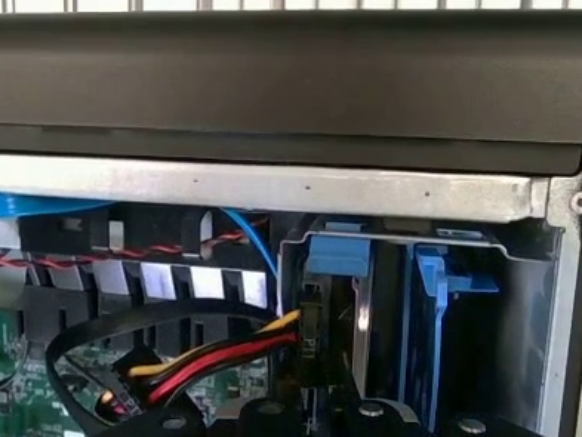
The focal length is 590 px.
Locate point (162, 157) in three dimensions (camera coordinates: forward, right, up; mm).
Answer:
(148, -33, 16)

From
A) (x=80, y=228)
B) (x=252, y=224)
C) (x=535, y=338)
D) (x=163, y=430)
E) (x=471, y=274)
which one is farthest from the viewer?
(x=80, y=228)

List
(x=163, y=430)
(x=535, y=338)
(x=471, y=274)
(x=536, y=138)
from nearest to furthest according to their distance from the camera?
(x=163, y=430) → (x=536, y=138) → (x=535, y=338) → (x=471, y=274)

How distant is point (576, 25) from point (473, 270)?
0.082 metres

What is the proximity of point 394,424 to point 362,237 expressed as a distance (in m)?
0.063

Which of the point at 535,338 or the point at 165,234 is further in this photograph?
the point at 165,234

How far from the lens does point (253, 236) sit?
20.6 centimetres

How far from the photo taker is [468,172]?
0.137 meters

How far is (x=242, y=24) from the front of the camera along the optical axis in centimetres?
14.2

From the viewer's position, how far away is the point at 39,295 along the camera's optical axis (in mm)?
246

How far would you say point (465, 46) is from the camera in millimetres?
132

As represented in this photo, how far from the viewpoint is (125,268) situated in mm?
233

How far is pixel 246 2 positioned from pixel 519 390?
9.19 inches

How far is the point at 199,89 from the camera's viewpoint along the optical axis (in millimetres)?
141

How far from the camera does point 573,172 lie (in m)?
0.132

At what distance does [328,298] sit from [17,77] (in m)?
0.103

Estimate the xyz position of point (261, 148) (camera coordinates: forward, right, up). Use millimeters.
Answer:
(142, -7, 17)

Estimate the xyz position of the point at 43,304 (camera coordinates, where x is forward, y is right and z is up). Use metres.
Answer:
(0.246, -0.107, -0.037)

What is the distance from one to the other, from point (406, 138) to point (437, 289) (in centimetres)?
5.5

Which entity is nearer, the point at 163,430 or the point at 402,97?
the point at 163,430

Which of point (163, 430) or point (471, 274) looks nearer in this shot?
point (163, 430)

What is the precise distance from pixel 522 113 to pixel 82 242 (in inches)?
6.74

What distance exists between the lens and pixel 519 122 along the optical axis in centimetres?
13.1
